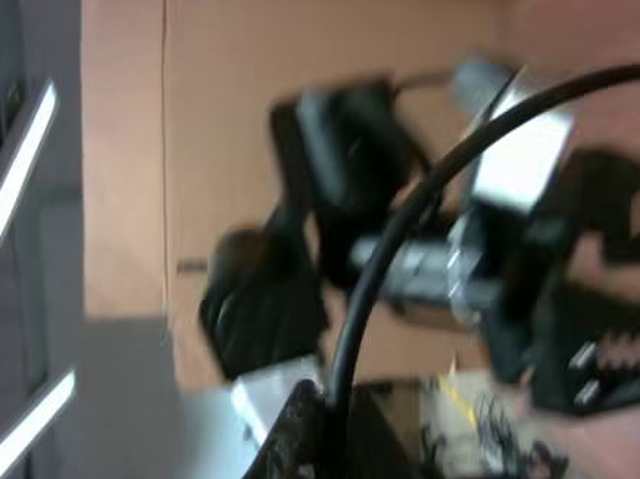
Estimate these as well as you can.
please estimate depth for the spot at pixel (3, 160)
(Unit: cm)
259.4
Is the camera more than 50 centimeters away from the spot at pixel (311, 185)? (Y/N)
N
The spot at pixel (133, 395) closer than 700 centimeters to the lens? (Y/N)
Y
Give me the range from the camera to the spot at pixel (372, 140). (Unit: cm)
23.6
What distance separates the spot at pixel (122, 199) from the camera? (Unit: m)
0.823
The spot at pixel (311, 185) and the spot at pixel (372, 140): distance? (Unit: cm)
4.0
